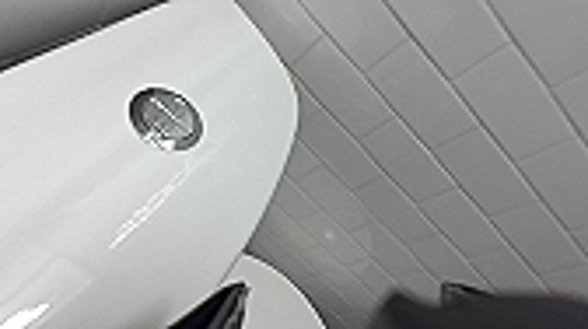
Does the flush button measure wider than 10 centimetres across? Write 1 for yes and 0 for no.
0
